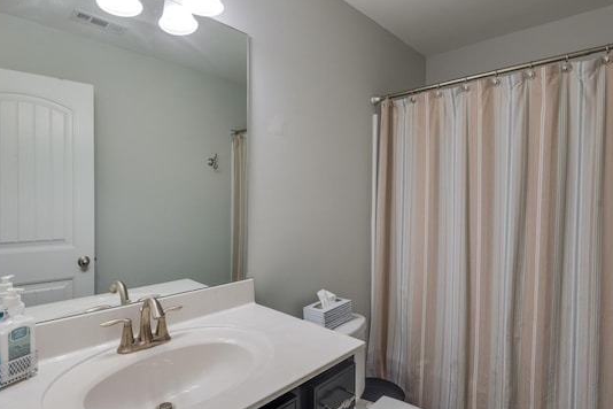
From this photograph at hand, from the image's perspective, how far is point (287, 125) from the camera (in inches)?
57.4

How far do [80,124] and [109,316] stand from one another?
1.86 feet

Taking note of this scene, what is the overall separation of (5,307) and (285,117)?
1126mm

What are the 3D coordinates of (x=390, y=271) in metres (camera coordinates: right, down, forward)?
(0.48, 0.38, 1.94)

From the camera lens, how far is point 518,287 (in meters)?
1.58

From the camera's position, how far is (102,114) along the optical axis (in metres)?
0.98

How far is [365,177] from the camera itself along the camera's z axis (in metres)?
1.93

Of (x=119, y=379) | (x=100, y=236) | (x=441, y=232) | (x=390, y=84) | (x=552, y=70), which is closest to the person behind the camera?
(x=119, y=379)

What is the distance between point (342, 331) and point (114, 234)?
0.96 metres

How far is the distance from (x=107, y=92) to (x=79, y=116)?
0.38ft

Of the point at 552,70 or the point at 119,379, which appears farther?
the point at 552,70

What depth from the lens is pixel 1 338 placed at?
0.66 m

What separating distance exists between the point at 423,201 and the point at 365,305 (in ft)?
2.20

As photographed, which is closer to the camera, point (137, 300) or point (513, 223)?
point (137, 300)

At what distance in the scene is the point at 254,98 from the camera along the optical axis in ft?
4.37

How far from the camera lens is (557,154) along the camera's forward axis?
1.49 m

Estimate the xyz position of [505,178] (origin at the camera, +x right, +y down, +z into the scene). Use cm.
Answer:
(90, -12, 159)

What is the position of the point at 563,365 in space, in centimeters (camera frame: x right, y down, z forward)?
(107, 68, 148)

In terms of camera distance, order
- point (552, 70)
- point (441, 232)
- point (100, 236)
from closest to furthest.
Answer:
point (100, 236) → point (552, 70) → point (441, 232)

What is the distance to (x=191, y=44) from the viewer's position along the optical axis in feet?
3.84

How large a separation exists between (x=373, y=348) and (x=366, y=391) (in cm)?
24

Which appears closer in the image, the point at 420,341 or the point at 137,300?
the point at 137,300

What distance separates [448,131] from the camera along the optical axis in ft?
5.71
